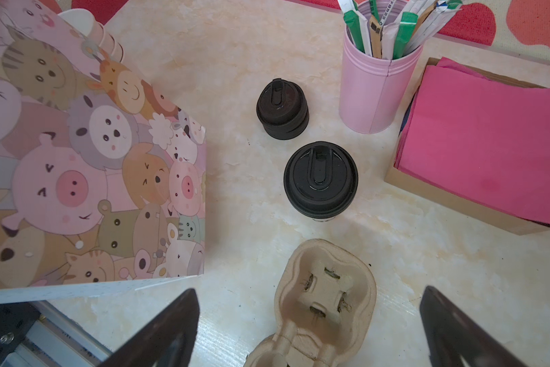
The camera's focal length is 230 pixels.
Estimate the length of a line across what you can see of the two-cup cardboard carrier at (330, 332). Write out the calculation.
Physical span: about 9.9 cm
Edge pixels: (274, 308), (361, 346)
Span in the image = sqrt((361 - 274)^2 + (346 - 308)^2) = 95 px
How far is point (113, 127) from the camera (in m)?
0.215
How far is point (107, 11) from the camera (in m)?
0.612
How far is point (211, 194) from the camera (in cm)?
39.5
